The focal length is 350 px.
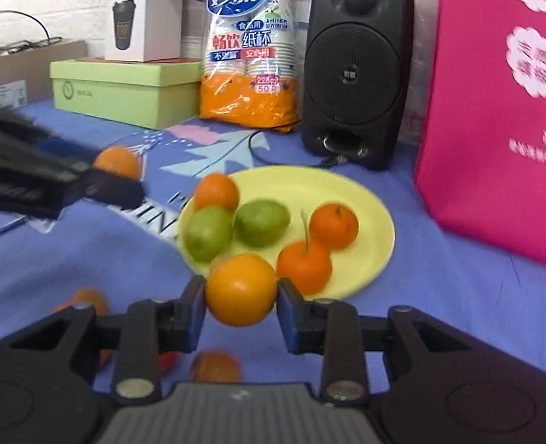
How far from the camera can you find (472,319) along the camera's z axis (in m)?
0.25

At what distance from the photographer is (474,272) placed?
29.8 centimetres

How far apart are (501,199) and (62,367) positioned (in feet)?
1.25

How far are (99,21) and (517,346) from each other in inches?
36.45

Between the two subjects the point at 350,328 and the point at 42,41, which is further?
the point at 42,41

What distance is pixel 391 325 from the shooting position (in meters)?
0.09

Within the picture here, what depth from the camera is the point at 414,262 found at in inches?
12.08

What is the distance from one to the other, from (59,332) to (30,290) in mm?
217

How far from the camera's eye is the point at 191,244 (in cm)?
28.7

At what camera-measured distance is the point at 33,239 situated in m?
0.29

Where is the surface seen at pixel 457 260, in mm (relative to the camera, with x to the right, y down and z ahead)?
(171, 37, 302)

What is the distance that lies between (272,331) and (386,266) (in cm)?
12.2

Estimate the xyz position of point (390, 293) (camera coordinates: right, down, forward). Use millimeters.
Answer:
(95, 58, 277)

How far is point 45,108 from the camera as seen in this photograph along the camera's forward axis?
60.2cm

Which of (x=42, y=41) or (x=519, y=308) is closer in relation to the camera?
(x=519, y=308)

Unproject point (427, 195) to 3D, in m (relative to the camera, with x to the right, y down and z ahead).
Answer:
(0.158, -0.024, 0.343)

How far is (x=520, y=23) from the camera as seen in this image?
0.27 meters

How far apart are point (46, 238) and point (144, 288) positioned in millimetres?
123

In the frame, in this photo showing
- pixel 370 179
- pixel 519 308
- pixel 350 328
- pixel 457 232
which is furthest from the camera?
pixel 370 179

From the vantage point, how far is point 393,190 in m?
0.41

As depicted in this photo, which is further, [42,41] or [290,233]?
[42,41]

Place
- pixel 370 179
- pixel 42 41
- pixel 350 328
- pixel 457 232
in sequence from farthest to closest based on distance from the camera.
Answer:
1. pixel 42 41
2. pixel 370 179
3. pixel 457 232
4. pixel 350 328

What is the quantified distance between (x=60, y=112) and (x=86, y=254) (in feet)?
1.48
